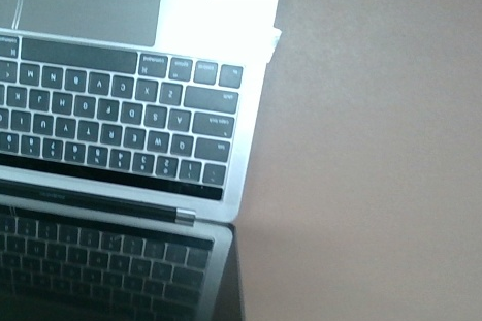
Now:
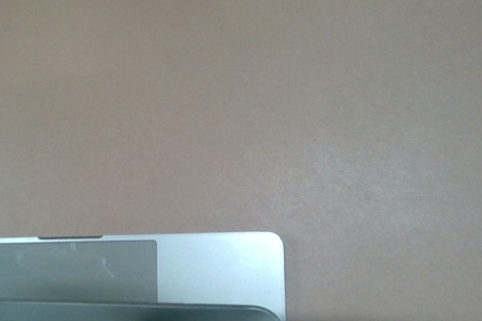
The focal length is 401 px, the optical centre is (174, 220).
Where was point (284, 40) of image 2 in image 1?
out of view
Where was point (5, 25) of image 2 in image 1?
out of view
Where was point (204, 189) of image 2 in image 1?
out of view
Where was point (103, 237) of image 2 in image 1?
out of view
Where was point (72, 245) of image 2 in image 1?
out of view
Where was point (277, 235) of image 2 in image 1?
out of view
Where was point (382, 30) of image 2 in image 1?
out of view
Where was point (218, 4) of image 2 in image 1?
out of view
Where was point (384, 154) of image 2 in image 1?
out of view
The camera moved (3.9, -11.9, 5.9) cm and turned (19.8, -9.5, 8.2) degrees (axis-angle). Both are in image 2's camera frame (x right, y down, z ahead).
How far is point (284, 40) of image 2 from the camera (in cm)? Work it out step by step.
Same point in image 1: out of view, so can't triangulate
Estimated depth ≈ 27.2 cm
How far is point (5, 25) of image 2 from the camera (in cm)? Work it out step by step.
Same point in image 1: out of view, so can't triangulate
Estimated depth ≈ 33.8 cm
